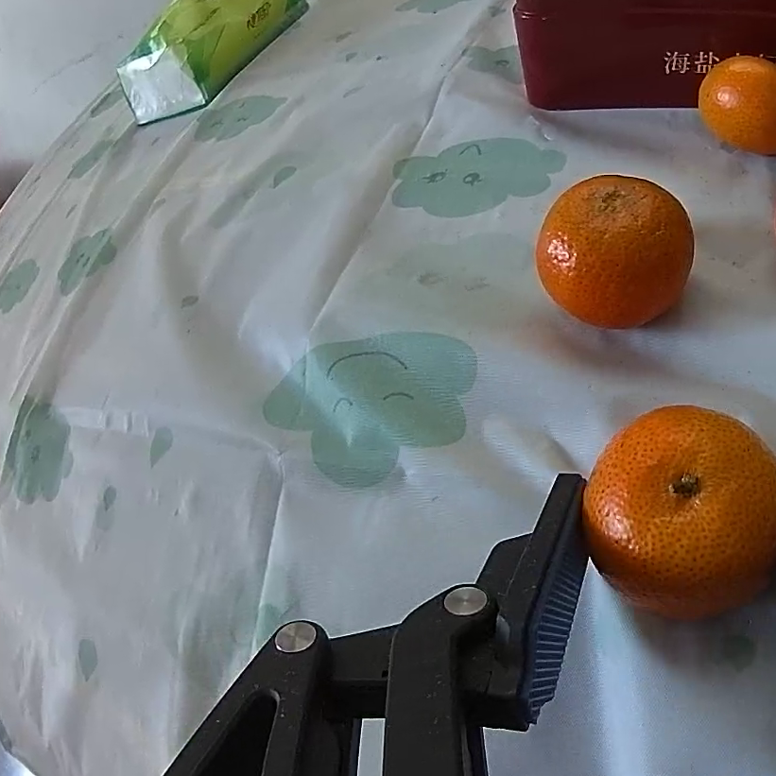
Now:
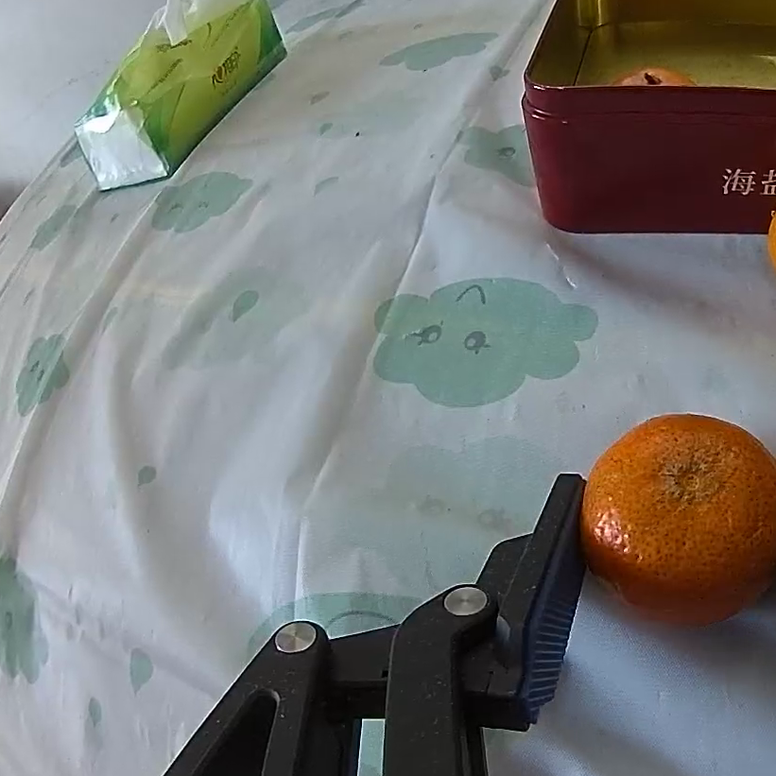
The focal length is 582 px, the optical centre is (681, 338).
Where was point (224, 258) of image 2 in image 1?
[265, 148]
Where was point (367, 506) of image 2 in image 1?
[378, 284]
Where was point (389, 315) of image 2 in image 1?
[405, 168]
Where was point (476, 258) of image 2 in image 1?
[475, 127]
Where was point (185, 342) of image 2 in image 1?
[230, 206]
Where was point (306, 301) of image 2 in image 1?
[338, 166]
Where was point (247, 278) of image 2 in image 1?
[286, 157]
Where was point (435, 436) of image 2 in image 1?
[436, 235]
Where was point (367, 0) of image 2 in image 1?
out of view
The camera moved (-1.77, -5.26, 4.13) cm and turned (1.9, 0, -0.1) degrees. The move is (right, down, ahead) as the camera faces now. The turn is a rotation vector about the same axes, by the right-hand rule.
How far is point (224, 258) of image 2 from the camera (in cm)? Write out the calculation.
Match in image 1: (265, 148)
Lens distortion: too large to triangulate
Depth ≈ 17.7 cm
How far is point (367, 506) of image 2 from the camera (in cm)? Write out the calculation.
Match in image 1: (378, 284)
Lens distortion: too large to triangulate
Depth ≈ 12.3 cm
